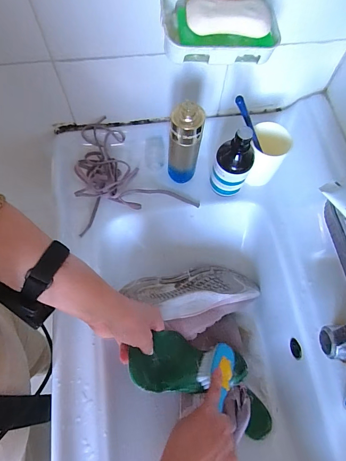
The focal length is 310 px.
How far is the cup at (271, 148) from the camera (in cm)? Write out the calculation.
Edges: (271, 122), (261, 186)
Real size ≈ 10.8 cm
Size in pixels = √((271 - 261)² + (186 - 122)²) = 65 px
Depth = focal length · real size / size in pixels = 310 · 10.8 / 65 = 51.5 cm
